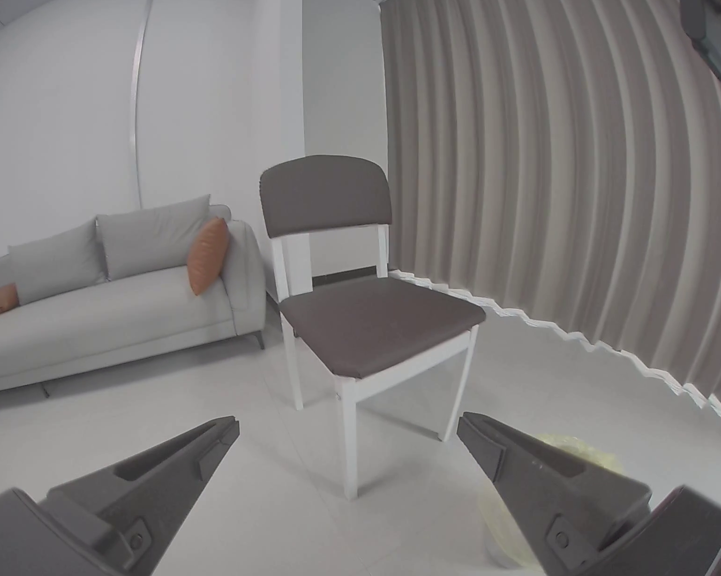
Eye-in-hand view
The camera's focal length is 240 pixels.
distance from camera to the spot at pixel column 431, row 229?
The depth is 206.0 centimetres.

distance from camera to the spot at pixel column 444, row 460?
The depth is 61.0 centimetres.

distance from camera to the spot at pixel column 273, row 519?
The depth is 43.0 centimetres.

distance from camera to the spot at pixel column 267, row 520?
The depth is 42.4 centimetres.

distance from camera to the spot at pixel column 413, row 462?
The depth is 61.1 centimetres.

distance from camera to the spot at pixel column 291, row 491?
The depth is 51.4 centimetres.

